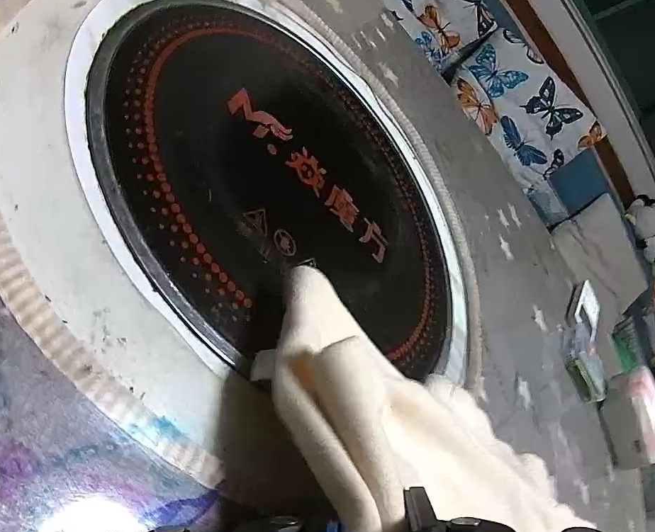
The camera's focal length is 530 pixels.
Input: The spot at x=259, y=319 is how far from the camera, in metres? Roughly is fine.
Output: 0.19 m or so.
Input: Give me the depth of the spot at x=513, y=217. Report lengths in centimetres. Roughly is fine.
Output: Its depth is about 51 cm.
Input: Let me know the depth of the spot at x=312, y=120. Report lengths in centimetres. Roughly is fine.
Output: Somewhere near 28 cm.
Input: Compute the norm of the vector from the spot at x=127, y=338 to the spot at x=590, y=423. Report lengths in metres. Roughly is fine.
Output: That's roughly 0.47 m.
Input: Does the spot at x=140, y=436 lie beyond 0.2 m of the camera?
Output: no
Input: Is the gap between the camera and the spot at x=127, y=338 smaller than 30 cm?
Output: yes
